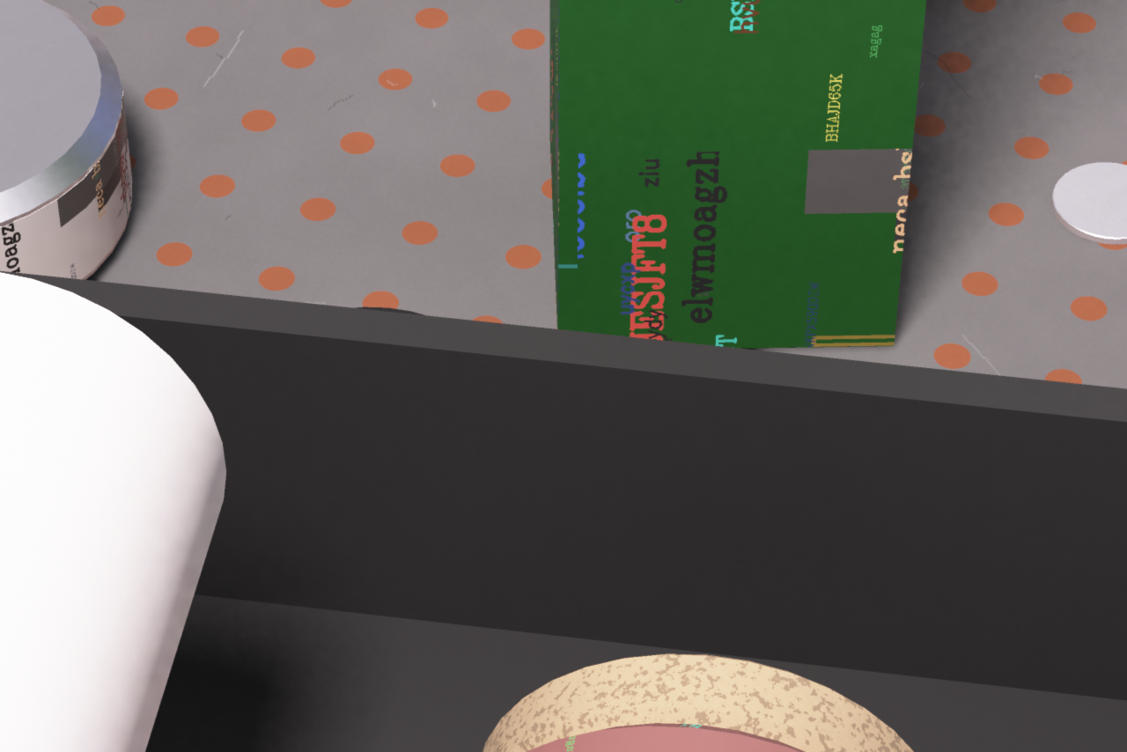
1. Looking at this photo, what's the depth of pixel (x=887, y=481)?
About 631 mm
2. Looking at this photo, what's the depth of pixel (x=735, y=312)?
About 727 mm
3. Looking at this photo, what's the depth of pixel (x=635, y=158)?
About 697 mm
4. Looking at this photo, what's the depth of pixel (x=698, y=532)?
About 648 mm
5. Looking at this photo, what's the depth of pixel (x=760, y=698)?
About 555 mm
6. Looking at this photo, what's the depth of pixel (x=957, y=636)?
About 657 mm
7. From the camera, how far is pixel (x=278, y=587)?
About 675 mm
